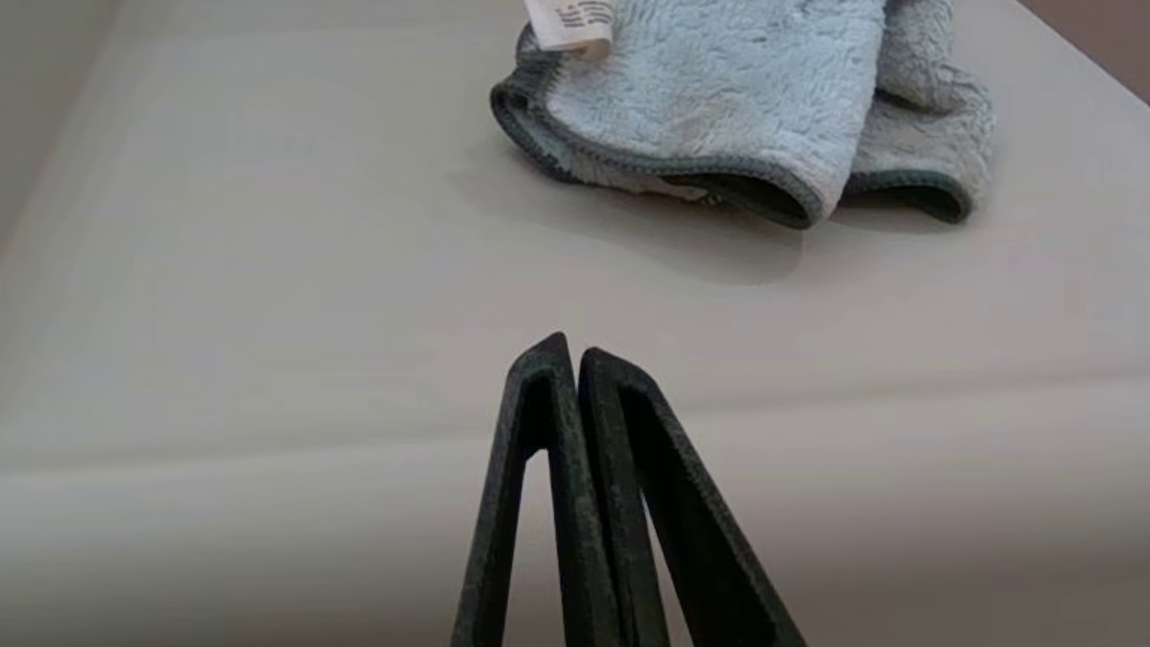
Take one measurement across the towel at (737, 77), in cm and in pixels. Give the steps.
Physical size: about 14.3 cm
Endpoints: (495, 89), (954, 67)
Apparent size = sqrt((954 - 495)^2 + (89 - 67)^2) = 460 px
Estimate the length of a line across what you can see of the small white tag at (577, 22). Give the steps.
Physical size: about 2.3 cm
Endpoints: (530, 22), (611, 22)
Apparent size = 611 - 530 = 81 px
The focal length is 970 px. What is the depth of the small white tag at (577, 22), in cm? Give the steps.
Distance = focal length * physical size / apparent size = 970 * 2.3 / 81 = 27.5 cm
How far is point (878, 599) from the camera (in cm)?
22.1
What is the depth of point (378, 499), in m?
0.20
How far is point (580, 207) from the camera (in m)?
0.29
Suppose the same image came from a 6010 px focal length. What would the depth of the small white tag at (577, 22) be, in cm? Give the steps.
Distance = focal length * physical size / apparent size = 6010 * 2.3 / 81 = 170.7 cm
